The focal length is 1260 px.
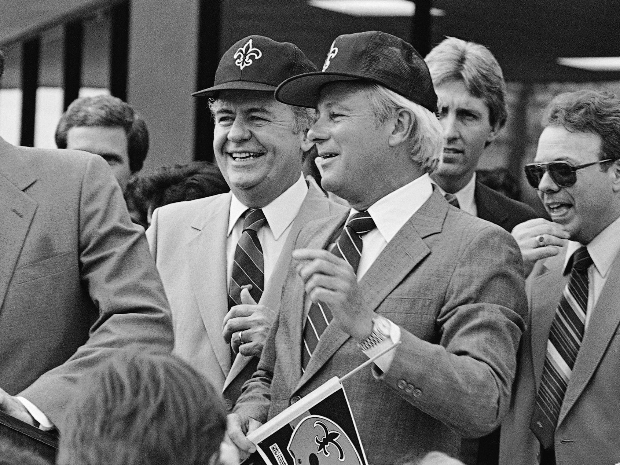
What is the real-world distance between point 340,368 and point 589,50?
546 centimetres

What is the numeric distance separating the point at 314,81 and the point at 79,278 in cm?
86

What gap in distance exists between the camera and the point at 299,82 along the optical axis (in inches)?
143

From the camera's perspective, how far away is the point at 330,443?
3.19m

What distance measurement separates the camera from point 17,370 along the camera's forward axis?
337 cm

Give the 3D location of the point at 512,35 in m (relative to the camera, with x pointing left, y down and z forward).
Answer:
(-1.38, -1.35, 8.58)

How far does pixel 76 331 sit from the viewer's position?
3.49 m

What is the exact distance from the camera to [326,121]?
3.55 metres

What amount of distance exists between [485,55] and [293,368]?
6.78 feet

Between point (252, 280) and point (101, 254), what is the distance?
71cm

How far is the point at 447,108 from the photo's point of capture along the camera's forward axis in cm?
497

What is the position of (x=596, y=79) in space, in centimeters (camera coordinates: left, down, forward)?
(-187, -100, 820)

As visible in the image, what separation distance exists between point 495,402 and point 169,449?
55.9 inches

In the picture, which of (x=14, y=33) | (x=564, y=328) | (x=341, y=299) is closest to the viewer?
(x=341, y=299)

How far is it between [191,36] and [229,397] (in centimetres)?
583

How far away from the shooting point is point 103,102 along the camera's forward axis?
619 cm

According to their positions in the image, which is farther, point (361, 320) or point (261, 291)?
point (261, 291)

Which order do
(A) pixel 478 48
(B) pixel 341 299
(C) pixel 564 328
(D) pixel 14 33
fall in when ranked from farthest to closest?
(D) pixel 14 33 > (A) pixel 478 48 > (C) pixel 564 328 > (B) pixel 341 299

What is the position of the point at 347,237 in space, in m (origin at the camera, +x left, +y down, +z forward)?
(-0.10, 0.01, 3.54)

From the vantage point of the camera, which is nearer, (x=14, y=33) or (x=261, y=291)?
(x=261, y=291)

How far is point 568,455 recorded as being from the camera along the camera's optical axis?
357 centimetres

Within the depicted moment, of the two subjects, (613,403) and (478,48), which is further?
(478,48)

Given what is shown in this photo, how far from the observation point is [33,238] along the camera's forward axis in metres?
3.43
